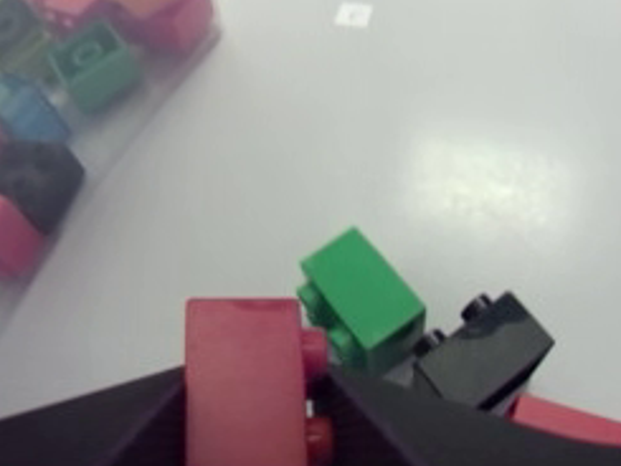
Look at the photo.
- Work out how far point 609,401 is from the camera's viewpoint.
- 15.0 cm.
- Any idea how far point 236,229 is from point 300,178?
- 3.0 cm.
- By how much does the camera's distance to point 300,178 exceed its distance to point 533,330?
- 7.3 cm.
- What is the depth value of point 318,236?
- 19.4 cm.
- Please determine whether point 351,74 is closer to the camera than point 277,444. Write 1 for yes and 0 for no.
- 0
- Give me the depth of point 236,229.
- 20.1 cm.
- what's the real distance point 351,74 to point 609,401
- 15.7 cm.
